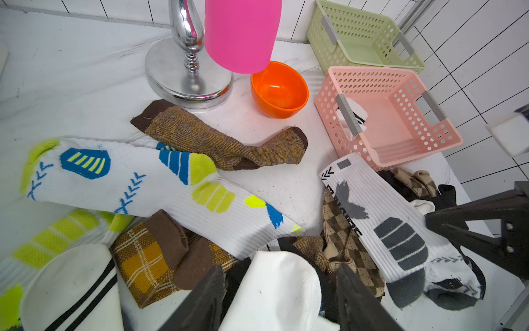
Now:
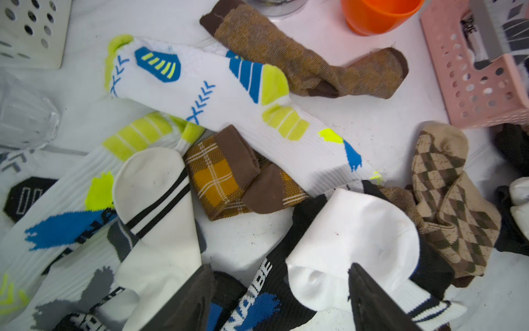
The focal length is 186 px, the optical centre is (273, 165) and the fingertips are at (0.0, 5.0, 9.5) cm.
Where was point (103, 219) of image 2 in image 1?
out of view
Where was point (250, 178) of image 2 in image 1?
[179, 258]
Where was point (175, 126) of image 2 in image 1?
[102, 218]
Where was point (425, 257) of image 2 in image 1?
[326, 295]
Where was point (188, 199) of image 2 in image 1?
[114, 291]
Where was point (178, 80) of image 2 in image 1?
[107, 174]
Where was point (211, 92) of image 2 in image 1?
[141, 182]
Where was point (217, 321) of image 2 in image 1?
out of view
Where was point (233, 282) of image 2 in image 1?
out of view
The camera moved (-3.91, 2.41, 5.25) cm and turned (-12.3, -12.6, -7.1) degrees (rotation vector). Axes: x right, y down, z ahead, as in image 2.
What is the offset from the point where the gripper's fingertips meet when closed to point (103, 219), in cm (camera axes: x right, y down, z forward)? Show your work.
Same point in image 1: out of view, so can't triangulate
Depth ≈ 16.0 cm
Right of the camera ≈ -14.7 cm
Down from the camera ≈ 4.3 cm
Offset = (right, down, depth) - fingertips = (-14.7, 4.3, 16.0) - (0.0, 5.0, 9.5) = (-14.7, -0.7, 6.5) cm
If I closed now, would that point be between the fingertips? no
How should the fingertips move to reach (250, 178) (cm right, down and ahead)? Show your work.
Same point in image 1: (179, 258)
Lens distortion: small
Corrected for the turn = (179, 258) rotated by (12.3, 12.6, 7.1) degrees = (224, 199)
Disparity in x = 224 - 250 = -26 px
Pixels from centre = 224 - 273 = -49 px
Depth = (focal length · move right - pixels from centre · move ahead) / disparity = (186 · (-3.91) - (-49) · 5.25) / (-26) = (-727.26 - (-257.25)) / (-26) = -470.01 / (-26) = 18.1 cm
Right of the camera = (x - centre x) · depth / focal length = (250 - 273) · 18.1 / 186 = -2.2 cm
Down from the camera = (y - centre y) · depth / focal length = (178 - 165) · 18.1 / 186 = 1.3 cm
Offset = (right, down, depth) - fingertips = (-2.2, 1.3, 18.1) - (0.0, 5.0, 9.5) = (-2.2, -3.7, 8.6) cm
If I closed now, would that point be between the fingertips? no
